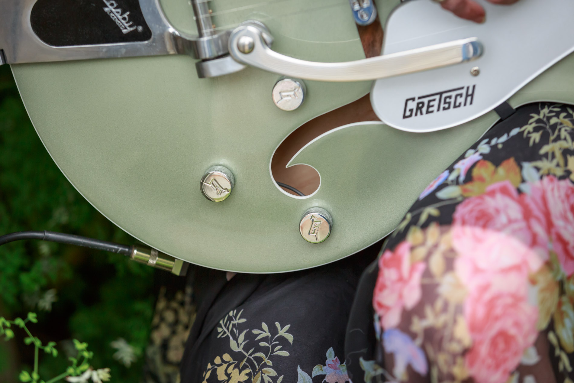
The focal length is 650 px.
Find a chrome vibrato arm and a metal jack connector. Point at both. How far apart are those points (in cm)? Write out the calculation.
Chrome vibrato arm: at (349, 70), depth ≈ 36.4 cm
Metal jack connector: at (158, 259), depth ≈ 44.4 cm
Gap across the image ≈ 16.9 cm
Depth gap = 44.4 - 36.4 = 8.0 cm
Distance = √(gap across the image² + depth gap²) = √(16.9² + 8.0²) = 18.7 cm
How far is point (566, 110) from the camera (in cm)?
37.1
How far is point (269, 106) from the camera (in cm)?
39.1
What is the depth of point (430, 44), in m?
0.37
